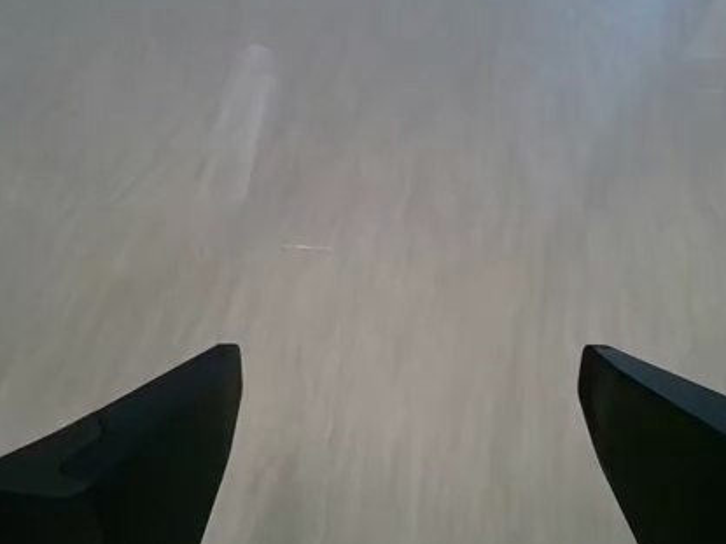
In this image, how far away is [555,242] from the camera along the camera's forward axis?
17.4cm

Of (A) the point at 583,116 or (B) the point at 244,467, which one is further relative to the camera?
(A) the point at 583,116

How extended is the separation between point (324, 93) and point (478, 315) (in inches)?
4.05

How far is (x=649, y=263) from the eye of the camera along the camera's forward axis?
6.67 inches

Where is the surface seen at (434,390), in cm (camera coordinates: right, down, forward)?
(1.9, 3.1, 15.0)

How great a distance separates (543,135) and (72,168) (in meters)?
0.162

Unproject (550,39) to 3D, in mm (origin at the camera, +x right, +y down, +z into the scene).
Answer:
(73, -91, 223)

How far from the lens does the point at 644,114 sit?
0.660 ft

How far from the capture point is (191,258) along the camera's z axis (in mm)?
172

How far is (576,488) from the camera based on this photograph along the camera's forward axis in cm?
13.7

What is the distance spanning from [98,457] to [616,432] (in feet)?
0.250

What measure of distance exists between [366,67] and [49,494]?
0.192m

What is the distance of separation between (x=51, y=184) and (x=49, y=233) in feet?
0.069

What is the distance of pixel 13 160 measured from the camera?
194 mm

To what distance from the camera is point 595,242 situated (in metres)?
0.174

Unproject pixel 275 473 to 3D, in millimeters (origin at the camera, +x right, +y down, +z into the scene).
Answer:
(-22, 50, 139)

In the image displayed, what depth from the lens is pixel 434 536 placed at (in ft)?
0.431

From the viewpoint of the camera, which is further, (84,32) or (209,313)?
(84,32)

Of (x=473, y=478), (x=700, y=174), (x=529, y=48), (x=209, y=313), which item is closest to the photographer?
(x=473, y=478)

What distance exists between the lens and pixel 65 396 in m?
0.149

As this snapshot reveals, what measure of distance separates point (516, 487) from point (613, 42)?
174 mm

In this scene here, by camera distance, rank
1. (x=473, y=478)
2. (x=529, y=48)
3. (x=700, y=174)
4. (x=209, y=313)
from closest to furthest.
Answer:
(x=473, y=478) < (x=209, y=313) < (x=700, y=174) < (x=529, y=48)
